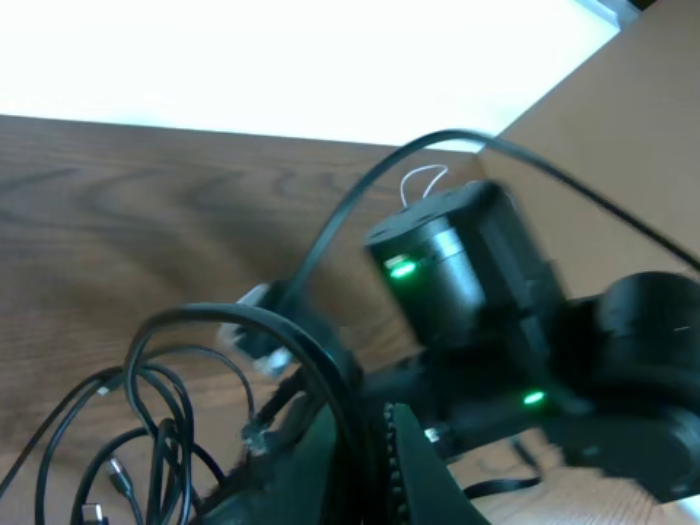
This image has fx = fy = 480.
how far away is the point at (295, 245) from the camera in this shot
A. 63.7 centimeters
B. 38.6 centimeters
A
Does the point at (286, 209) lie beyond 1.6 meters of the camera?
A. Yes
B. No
B
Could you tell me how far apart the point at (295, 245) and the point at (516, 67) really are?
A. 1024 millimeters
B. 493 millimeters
B
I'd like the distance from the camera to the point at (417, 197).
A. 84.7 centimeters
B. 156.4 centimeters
A
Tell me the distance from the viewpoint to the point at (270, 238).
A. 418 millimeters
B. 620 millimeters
B
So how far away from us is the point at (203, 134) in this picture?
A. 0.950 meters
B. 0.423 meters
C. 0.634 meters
C
